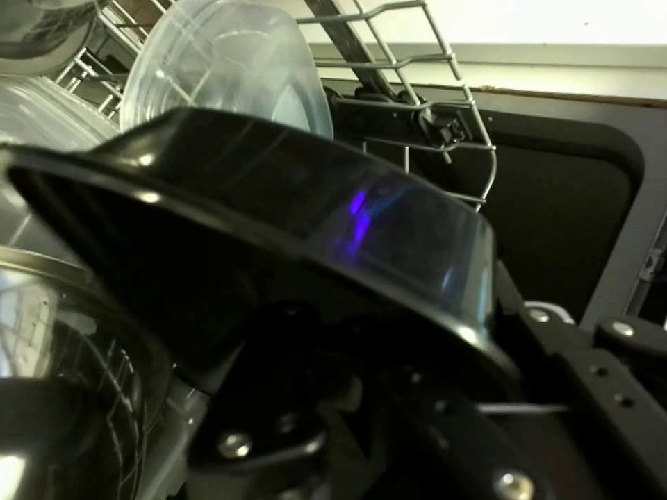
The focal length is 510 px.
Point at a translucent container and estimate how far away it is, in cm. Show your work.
Pixel: (224, 60)
Opposite edges: (134, 63), (315, 70)
Apparent size = sqrt((315 - 134)**2 + (70 - 63)**2) = 181 px
Physical size ~ 10.8 cm
Distance from the camera = focal length * physical size / apparent size = 510 * 10.8 / 181 = 30.4 cm
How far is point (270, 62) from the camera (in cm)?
31.3
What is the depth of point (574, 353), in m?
0.105
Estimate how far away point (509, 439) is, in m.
0.081
